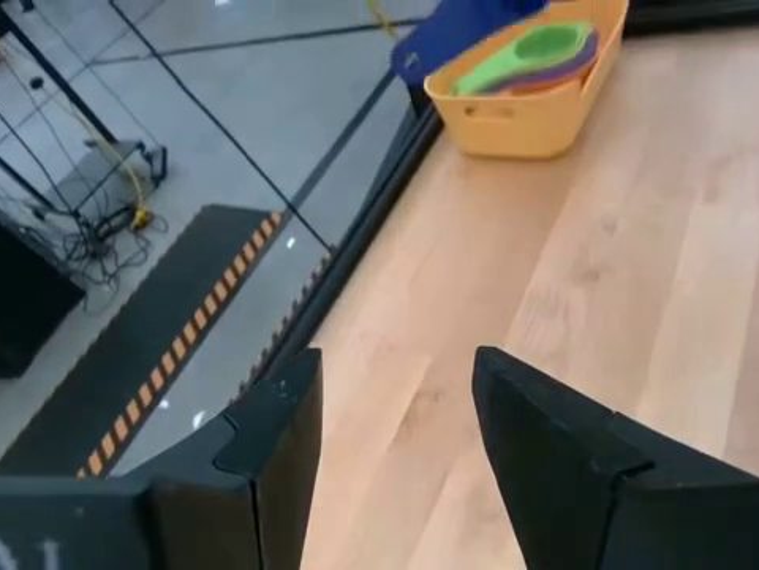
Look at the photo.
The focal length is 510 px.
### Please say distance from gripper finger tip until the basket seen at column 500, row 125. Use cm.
40.6cm, roughly.

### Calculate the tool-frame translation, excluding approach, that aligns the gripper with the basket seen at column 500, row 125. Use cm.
You'd move 12.2cm to the right and 3.8cm up.

